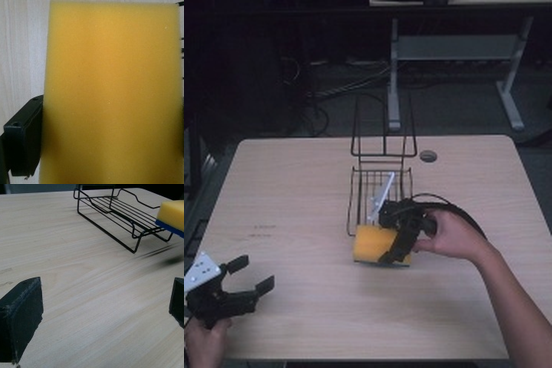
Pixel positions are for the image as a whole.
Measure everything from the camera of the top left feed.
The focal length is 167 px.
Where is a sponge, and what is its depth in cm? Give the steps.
Location: (113, 91)
Opposite edges: (44, 92), (181, 92)
Size in the image = 181 - 44 = 137 px
Real size: about 5.9 cm
Depth = focal length * real size / size in the image = 167 * 5.9 / 137 = 7.2 cm
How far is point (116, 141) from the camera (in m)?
0.066
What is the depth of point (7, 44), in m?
0.193
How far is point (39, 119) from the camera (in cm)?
7.1
